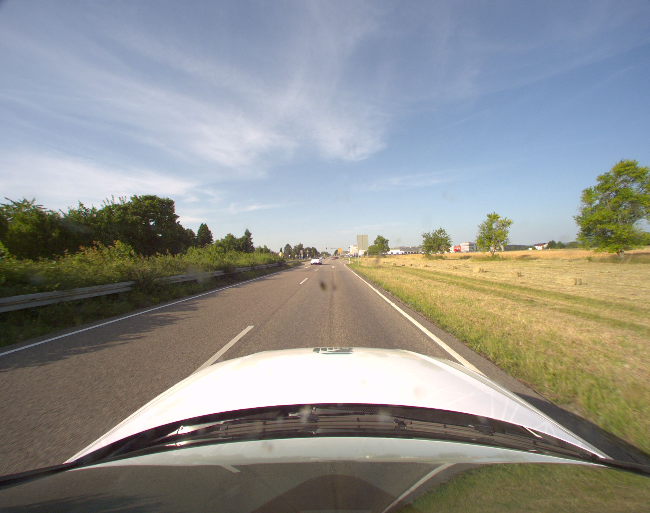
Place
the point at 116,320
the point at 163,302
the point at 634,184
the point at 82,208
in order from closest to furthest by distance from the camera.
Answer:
the point at 116,320, the point at 163,302, the point at 634,184, the point at 82,208

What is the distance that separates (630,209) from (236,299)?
101 feet

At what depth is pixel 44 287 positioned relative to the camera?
5.66 meters

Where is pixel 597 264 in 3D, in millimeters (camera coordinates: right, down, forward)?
(24791, 819, 22503)

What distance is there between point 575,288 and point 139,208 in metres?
43.1

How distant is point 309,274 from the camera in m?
20.4

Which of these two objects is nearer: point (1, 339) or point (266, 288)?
point (1, 339)

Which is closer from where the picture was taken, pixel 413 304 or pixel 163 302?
pixel 413 304

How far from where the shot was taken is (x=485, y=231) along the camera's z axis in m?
36.2

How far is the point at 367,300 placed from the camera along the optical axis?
829 centimetres

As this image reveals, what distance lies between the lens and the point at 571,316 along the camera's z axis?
6.52 meters

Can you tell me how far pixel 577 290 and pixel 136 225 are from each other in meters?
40.8

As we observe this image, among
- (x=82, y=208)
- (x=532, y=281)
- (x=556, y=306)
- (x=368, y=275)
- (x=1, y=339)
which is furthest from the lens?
(x=82, y=208)

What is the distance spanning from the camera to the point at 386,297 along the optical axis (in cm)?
865

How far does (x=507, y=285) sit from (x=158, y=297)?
52.0ft

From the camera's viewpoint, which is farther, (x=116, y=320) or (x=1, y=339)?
(x=116, y=320)

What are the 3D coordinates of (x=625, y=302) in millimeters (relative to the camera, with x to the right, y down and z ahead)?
(9551, 1514, 7853)

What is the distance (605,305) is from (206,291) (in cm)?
1477

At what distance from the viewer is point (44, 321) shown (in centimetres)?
574

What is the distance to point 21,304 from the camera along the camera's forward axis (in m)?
5.18

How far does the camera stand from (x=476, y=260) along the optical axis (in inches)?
1449

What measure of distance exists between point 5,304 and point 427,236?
51.7 meters

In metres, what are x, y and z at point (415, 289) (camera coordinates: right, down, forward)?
(3.71, 1.45, 10.43)
